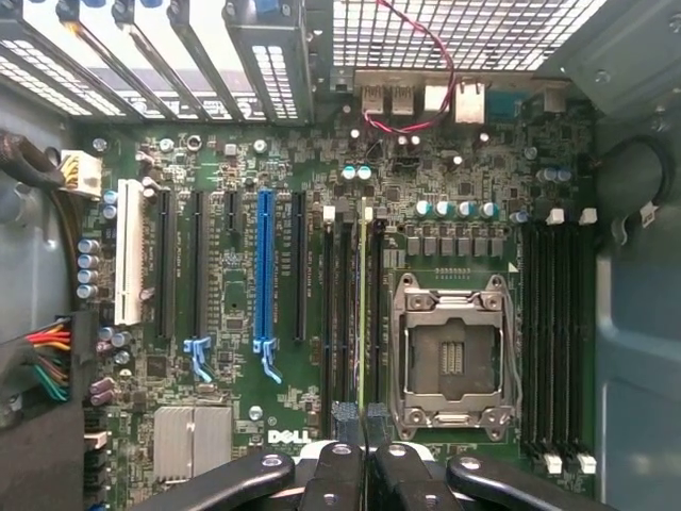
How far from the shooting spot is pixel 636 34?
0.169 m

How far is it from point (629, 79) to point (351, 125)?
144mm

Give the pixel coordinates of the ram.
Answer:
(362, 309)

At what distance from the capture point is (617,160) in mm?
242

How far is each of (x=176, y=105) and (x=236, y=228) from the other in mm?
76

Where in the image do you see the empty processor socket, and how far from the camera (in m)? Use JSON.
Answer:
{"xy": [452, 357], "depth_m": 0.257}

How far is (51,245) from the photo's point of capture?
9.50 inches

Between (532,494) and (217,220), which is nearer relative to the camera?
(532,494)

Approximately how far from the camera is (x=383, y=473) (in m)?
0.089

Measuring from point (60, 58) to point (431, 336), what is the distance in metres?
0.236

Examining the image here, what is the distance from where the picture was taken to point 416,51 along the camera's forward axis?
209 mm

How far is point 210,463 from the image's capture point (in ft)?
0.817

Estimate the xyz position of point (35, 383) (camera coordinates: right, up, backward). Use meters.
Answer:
(-0.158, -0.064, -0.216)

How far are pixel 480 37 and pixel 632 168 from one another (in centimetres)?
11.6

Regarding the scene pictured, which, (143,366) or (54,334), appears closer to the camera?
(54,334)

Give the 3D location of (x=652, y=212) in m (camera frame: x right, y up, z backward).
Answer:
(0.165, 0.025, -0.218)

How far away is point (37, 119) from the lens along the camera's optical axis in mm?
228

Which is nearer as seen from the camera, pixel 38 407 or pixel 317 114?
pixel 38 407

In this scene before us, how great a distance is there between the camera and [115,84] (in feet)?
0.680
